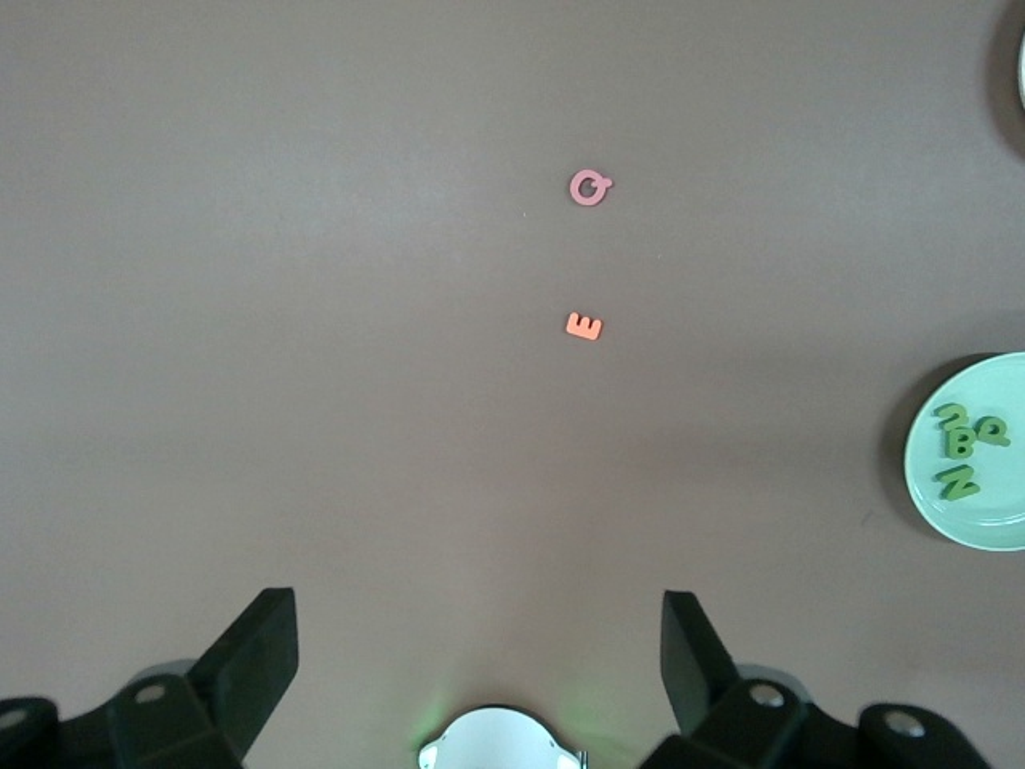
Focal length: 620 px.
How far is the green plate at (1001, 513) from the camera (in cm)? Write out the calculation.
True size ≈ 17.6 cm
Opposite edges: (964, 369), (964, 545)
Size in the image = 545 - 369 = 176 px
Depth = focal length · true size / size in the image = 620 · 17.6 / 176 = 62.0 cm
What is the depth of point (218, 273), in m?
0.641
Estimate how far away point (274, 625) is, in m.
0.137
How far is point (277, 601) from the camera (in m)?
0.141
